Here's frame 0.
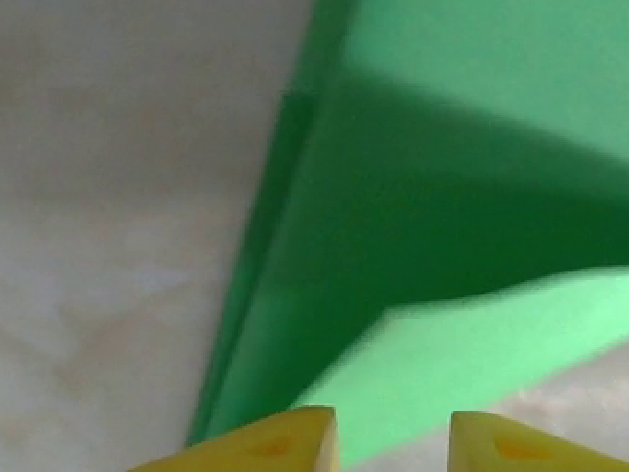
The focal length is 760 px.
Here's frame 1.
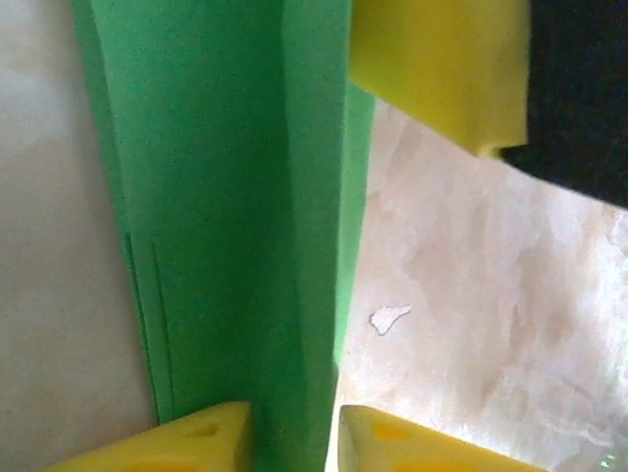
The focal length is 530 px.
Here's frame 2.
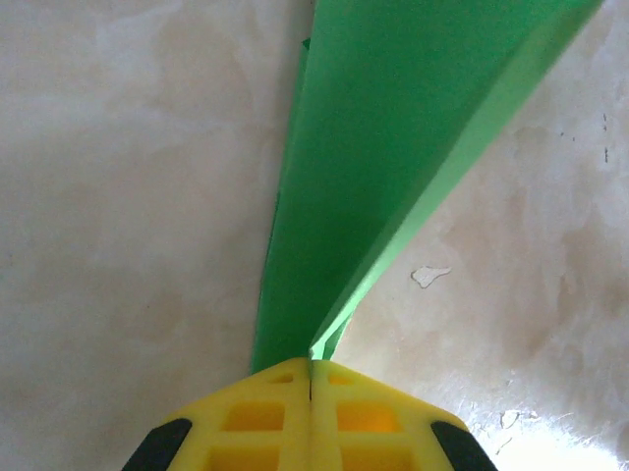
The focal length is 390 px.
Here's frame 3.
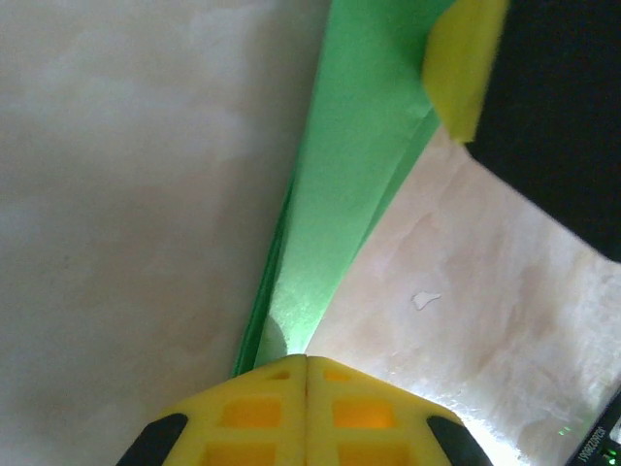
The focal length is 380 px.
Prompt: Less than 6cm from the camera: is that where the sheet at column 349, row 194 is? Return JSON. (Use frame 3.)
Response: {"value": false}

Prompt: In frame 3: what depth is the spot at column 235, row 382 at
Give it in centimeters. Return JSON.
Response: {"value_cm": 7.6}

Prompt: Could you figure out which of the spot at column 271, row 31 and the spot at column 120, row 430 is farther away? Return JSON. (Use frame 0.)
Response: {"value": "spot at column 120, row 430"}

